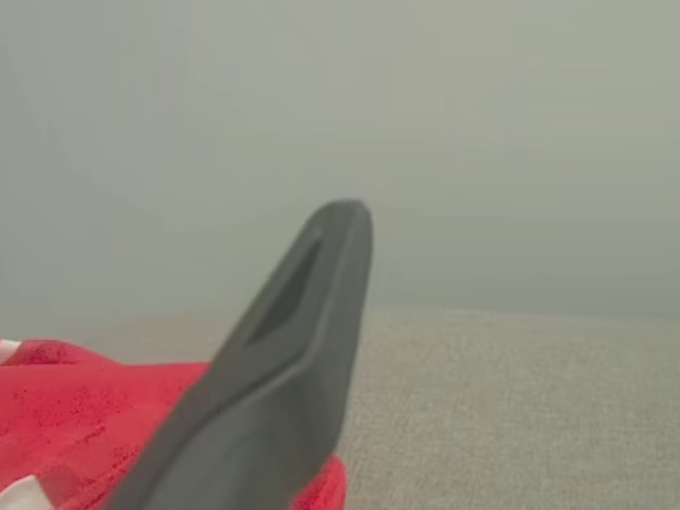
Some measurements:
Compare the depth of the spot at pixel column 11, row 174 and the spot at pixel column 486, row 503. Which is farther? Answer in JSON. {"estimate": "spot at pixel column 11, row 174"}
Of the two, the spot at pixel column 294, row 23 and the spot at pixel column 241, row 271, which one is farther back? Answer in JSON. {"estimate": "spot at pixel column 241, row 271"}
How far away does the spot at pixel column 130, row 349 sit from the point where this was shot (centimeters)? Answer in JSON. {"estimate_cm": 51.6}
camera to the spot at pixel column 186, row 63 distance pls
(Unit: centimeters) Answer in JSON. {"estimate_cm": 76.8}
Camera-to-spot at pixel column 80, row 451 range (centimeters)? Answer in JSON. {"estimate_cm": 27.6}
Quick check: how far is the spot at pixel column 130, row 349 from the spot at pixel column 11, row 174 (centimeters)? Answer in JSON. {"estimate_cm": 41.1}
